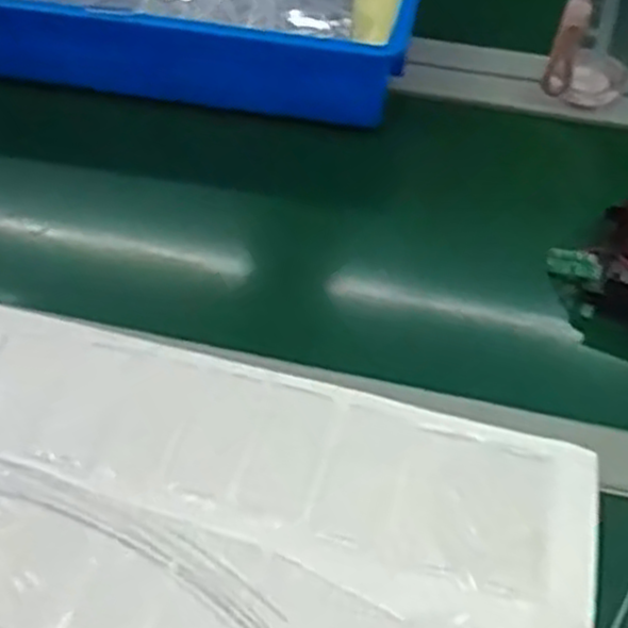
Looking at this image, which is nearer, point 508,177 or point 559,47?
point 559,47

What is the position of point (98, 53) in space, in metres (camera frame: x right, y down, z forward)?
(-0.188, -0.227, 0.714)

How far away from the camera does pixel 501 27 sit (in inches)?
46.41

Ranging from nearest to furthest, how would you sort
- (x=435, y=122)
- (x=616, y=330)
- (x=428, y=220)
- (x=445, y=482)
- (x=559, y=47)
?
(x=445, y=482), (x=616, y=330), (x=559, y=47), (x=435, y=122), (x=428, y=220)

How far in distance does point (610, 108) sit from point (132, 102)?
436 mm

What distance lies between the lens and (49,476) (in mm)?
540

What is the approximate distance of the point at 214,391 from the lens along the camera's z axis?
56.2 cm

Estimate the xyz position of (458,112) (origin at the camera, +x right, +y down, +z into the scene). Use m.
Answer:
(0.132, -0.184, 0.753)

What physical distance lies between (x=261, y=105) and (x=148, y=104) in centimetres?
11.4

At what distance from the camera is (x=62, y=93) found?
2.592ft

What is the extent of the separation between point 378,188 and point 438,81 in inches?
5.98

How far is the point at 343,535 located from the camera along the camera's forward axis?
51.9cm

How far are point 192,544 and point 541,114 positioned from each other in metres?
0.470

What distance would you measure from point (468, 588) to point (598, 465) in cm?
11.7

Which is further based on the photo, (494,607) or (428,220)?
(428,220)

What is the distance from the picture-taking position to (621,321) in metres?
0.611

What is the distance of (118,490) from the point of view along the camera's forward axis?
53.3 cm

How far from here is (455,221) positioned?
0.870 meters

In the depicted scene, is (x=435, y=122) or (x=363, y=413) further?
(x=435, y=122)

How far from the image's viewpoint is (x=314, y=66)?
2.212 feet

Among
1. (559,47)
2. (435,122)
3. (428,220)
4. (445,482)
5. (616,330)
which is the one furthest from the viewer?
(428,220)

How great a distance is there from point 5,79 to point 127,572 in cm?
49.2

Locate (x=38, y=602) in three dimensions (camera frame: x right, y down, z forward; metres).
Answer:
(-0.152, 0.156, 0.504)
